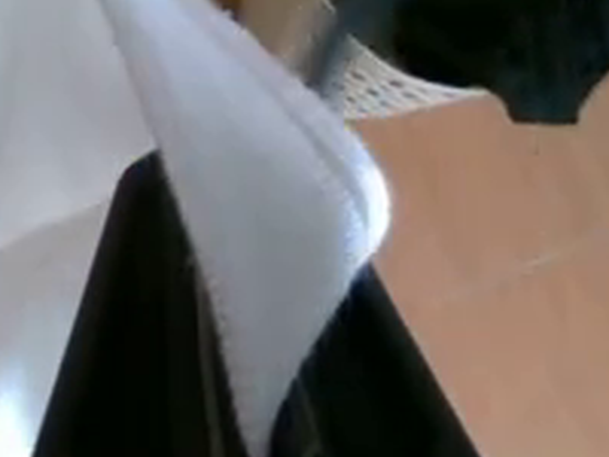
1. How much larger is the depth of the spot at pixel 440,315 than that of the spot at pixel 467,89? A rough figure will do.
It's 32 centimeters deeper.
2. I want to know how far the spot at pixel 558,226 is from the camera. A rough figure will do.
Estimated at 158 centimeters.
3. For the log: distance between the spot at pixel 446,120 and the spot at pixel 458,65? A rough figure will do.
They're about 33 centimeters apart.
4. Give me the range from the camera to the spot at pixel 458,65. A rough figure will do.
121 centimeters from the camera.
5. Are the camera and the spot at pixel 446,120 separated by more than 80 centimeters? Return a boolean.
True
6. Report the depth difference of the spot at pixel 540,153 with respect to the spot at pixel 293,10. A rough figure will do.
38 centimeters, approximately.
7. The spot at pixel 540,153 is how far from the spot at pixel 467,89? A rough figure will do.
Close to 45 centimeters.
